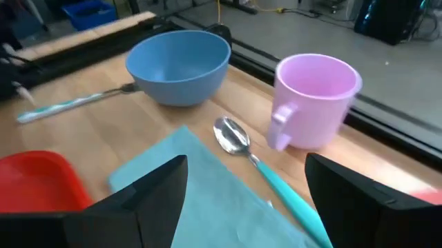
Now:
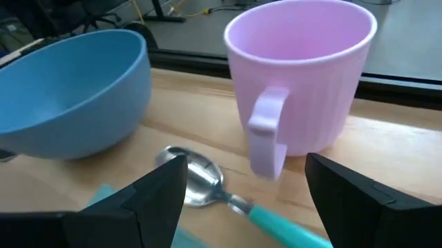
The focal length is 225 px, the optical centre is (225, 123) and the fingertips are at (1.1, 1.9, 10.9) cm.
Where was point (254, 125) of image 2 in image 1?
[275, 118]
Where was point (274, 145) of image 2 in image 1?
[282, 129]
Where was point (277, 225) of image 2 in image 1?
[271, 175]
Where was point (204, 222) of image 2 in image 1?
[231, 162]
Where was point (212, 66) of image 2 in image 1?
[264, 74]
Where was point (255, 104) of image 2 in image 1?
[279, 107]
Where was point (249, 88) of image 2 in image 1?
[280, 99]
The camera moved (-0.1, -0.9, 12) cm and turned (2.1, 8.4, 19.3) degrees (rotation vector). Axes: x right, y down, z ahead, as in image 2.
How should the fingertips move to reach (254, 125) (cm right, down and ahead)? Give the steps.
Match in image 1: (275, 118)
Lens distortion: small, but the point shifts too little to triangulate reliably
Depth ≈ 10.2 cm
Right of the camera = (x − centre x) × depth / focal length = (254 − 225) × 10.2 / 225 = 1.3 cm
Down from the camera = (y − centre y) × depth / focal length = (125 − 123) × 10.2 / 225 = 0.1 cm
Offset = (right, down, depth) − fingertips = (1.3, 0.1, 10.2) − (1.1, 1.9, 10.9) = (0.2, -1.8, -0.7) cm
Between the fingers? no
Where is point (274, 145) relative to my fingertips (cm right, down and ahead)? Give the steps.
Match in image 1: (282, 129)
Lens distortion: small, but the point shifts too little to triangulate reliably
Depth ≈ 10.4 cm
Right of the camera = (x − centre x) × depth / focal length = (274 − 225) × 10.4 / 225 = 2.3 cm
Down from the camera = (y − centre y) × depth / focal length = (145 − 123) × 10.4 / 225 = 1.0 cm
Offset = (right, down, depth) − fingertips = (2.3, 1.0, 10.4) − (1.1, 1.9, 10.9) = (1.2, -0.9, -0.5) cm
Between the fingers? maybe
